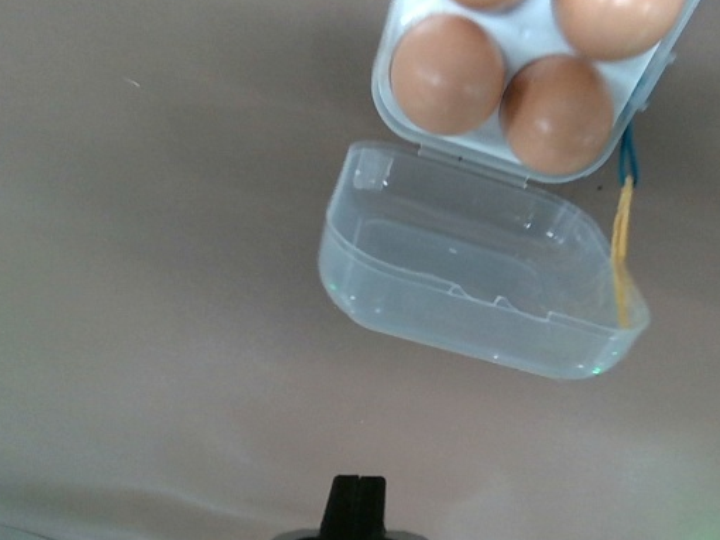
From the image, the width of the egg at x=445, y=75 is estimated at 4 cm.
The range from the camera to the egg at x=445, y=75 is 20 cm.
